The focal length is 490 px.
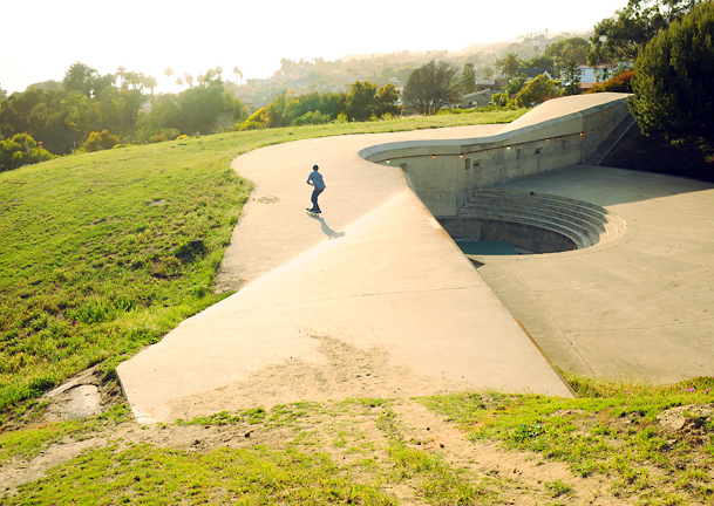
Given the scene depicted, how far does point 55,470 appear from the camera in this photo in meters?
5.15

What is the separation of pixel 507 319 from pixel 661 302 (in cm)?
519

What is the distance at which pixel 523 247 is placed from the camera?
71.7 ft

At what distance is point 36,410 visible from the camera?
24.2 feet

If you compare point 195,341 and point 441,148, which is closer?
point 195,341

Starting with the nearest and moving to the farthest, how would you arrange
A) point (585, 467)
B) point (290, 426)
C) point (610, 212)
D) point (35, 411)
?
1. point (585, 467)
2. point (290, 426)
3. point (35, 411)
4. point (610, 212)

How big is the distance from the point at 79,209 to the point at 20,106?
76.8 meters

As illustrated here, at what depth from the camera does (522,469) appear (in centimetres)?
454

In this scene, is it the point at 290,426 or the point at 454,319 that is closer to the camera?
the point at 290,426

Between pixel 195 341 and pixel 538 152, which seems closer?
pixel 195 341

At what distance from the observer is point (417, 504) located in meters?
4.19

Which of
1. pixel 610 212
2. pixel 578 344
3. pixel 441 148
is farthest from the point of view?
pixel 441 148

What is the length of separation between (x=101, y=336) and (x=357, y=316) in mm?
5269

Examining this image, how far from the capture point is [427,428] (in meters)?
5.59

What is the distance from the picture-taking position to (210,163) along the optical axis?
21461mm

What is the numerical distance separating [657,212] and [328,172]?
12.1m

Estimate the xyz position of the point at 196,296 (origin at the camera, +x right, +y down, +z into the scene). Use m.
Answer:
(-3.62, 0.99, 11.00)

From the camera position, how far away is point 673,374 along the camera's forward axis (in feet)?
28.2

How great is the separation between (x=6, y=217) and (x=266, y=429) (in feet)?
49.9

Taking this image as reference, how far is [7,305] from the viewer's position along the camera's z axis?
1104 cm

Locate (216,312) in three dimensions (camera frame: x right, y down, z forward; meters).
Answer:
(-2.79, 1.17, 9.68)

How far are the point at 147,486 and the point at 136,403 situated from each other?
7.61ft

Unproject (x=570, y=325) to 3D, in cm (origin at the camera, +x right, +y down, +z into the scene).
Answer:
(446, 151, 1022)
